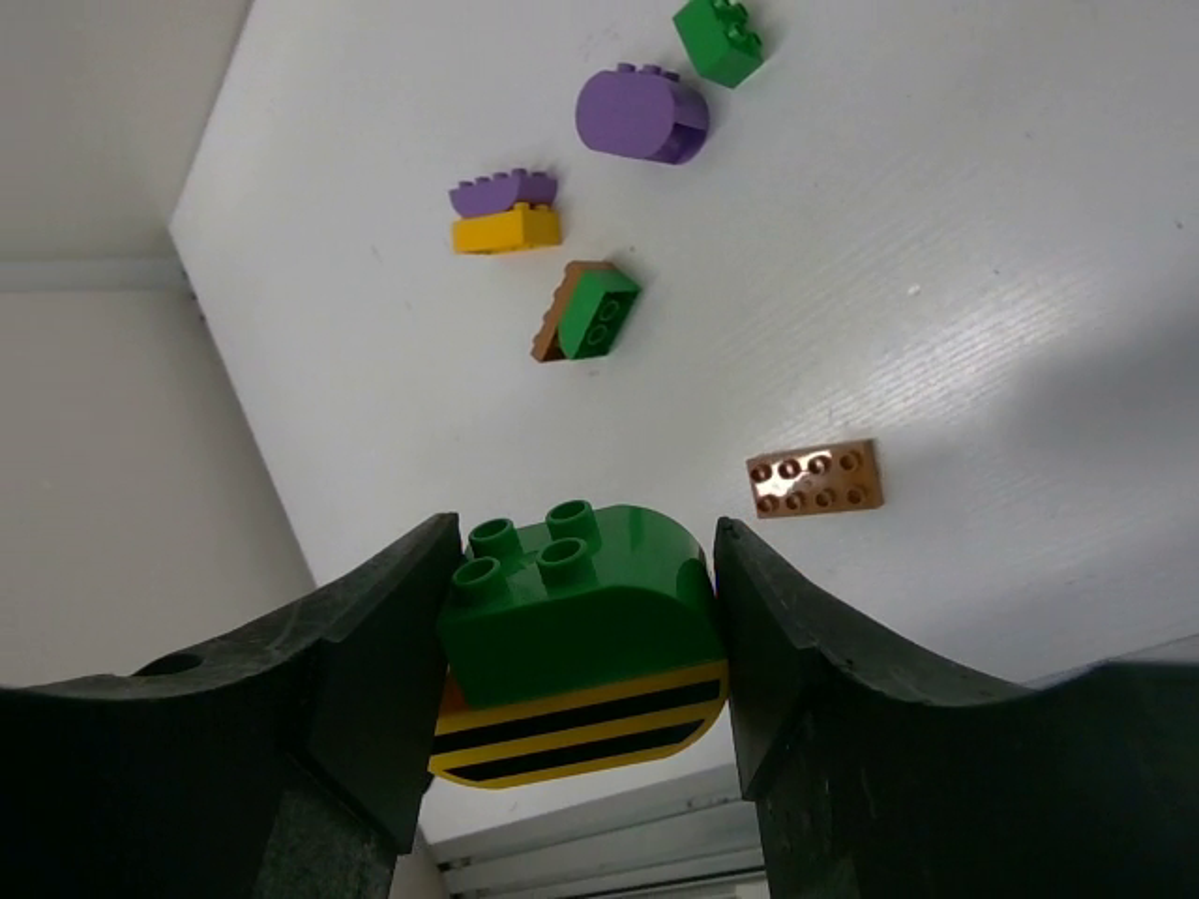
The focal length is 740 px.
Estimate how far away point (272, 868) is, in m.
0.07
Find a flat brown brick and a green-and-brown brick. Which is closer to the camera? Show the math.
Flat brown brick: at (815, 478), depth ≈ 35.6 cm
Green-and-brown brick: at (594, 311), depth ≈ 39.5 cm
Depths: 35.6 < 39.5
Closer: flat brown brick
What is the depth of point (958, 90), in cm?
29.5
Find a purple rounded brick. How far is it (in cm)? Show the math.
Location: (641, 113)
Edges: (576, 103), (709, 120)
Apparent size = sqrt((709 - 576)^2 + (120 - 103)^2) = 134 px
Real size ≈ 7.0 cm
Distance from the camera = focal length * real size / apparent size = 740 * 7.0 / 134 = 38.7 cm
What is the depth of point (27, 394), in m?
0.71
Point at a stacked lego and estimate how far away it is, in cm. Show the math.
Location: (572, 628)
Edges: (447, 661), (716, 611)
Apparent size = sqrt((716 - 447)^2 + (661 - 611)^2) = 274 px
Real size ≈ 4.6 cm
Distance from the camera = focal length * real size / apparent size = 740 * 4.6 / 274 = 12.4 cm
